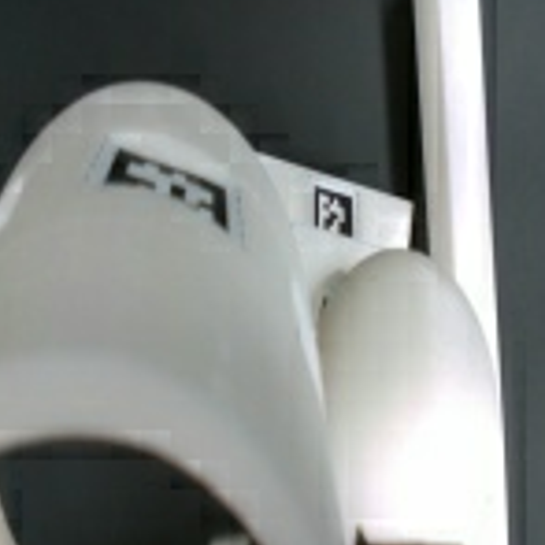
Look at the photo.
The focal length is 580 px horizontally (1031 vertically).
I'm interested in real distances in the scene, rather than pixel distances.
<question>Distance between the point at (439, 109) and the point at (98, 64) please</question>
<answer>roughly 16.4 cm</answer>
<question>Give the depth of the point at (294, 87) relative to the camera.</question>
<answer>roughly 29.6 cm</answer>
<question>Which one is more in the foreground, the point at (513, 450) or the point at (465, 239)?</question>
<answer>the point at (465, 239)</answer>
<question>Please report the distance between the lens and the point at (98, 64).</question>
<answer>roughly 28.3 cm</answer>
